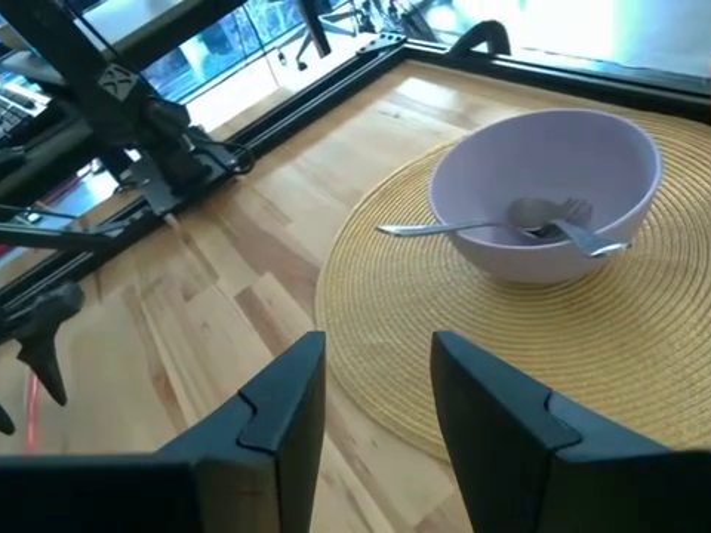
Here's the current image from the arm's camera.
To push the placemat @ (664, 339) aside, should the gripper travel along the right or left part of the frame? Right
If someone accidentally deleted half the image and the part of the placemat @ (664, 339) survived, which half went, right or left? Left
